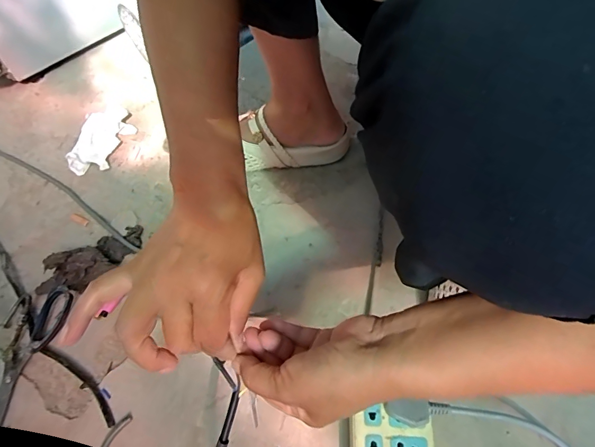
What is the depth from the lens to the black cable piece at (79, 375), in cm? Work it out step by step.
Opposite edges: (45, 346), (115, 423)
Real span across the line of sight ~ 11.6 cm
Span in pixels = sqrt((115 - 45)**2 + (423 - 346)**2) = 104 px
Focal length ~ 380 px
Distance = focal length * real span / span in pixels = 380 * 11.6 / 104 = 42.4 cm
